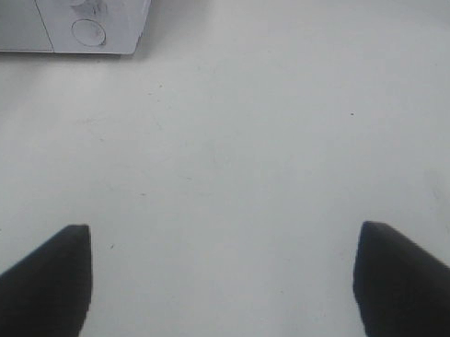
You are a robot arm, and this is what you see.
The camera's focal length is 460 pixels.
Input: Does the round button at (87, 30) lie closer than 30 cm to the tips of the claw?
Output: no
